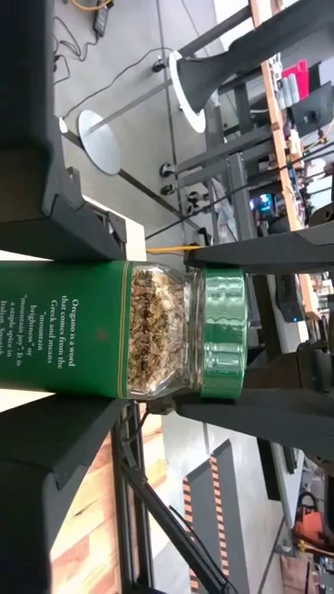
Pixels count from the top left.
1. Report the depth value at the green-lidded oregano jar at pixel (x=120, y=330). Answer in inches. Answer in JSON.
{"estimate_in": 3.4}
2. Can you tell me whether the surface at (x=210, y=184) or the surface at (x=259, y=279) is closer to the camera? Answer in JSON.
{"estimate": "surface at (x=259, y=279)"}
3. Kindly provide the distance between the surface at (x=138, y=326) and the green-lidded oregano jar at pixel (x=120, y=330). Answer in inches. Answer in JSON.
{"estimate_in": 0.2}
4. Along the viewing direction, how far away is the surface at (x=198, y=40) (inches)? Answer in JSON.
{"estimate_in": 104.5}
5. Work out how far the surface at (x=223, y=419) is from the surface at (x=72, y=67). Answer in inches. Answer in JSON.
{"estimate_in": 92.2}
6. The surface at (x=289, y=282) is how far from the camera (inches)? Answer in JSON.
{"estimate_in": 35.9}
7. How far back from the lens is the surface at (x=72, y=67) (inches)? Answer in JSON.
{"estimate_in": 72.0}
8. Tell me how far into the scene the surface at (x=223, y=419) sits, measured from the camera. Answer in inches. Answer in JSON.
{"estimate_in": 3.8}
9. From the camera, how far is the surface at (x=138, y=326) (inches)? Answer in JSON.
{"estimate_in": 3.4}
